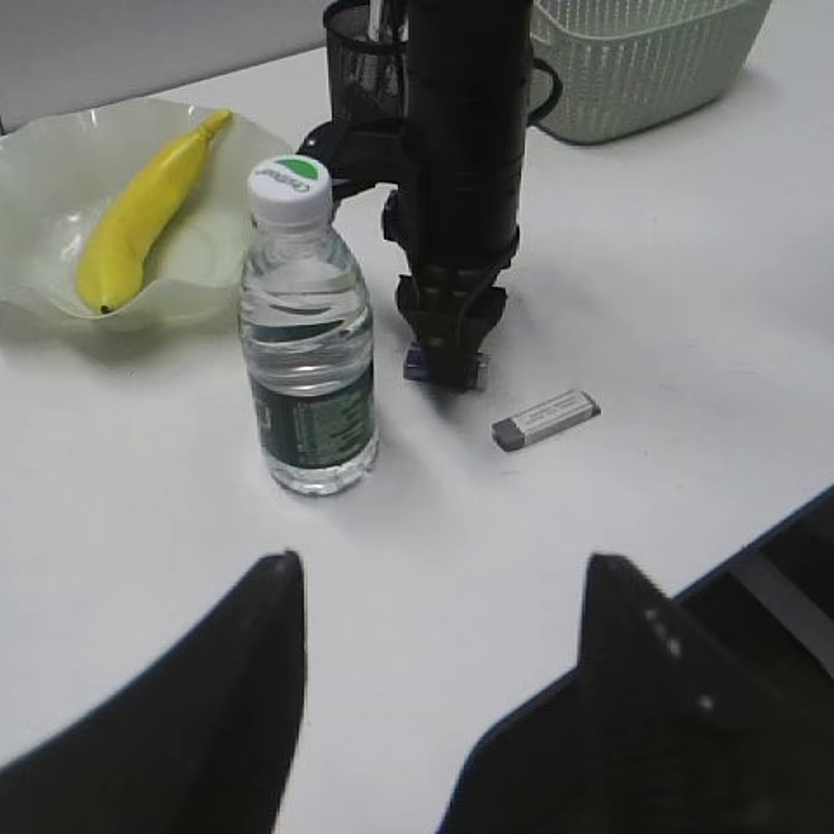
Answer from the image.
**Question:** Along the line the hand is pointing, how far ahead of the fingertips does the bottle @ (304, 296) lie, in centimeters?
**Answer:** It's 23.4 centimeters.

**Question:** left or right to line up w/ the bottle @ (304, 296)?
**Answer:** The answer is left.

